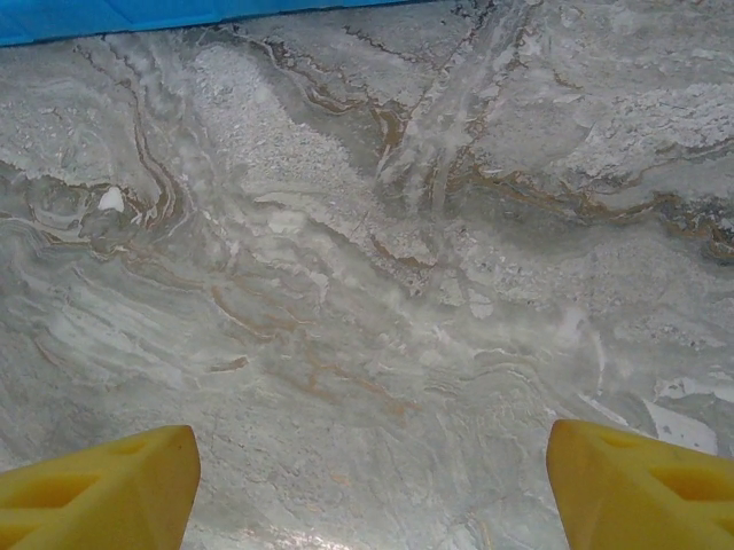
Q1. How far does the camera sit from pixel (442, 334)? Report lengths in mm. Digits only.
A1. 240

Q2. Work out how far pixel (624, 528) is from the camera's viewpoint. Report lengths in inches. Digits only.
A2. 3

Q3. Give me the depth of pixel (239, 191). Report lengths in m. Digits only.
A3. 0.29

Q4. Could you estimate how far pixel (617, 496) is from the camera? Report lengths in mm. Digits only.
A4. 69

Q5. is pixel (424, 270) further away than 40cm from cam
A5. No.

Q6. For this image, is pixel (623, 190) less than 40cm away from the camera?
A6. Yes.

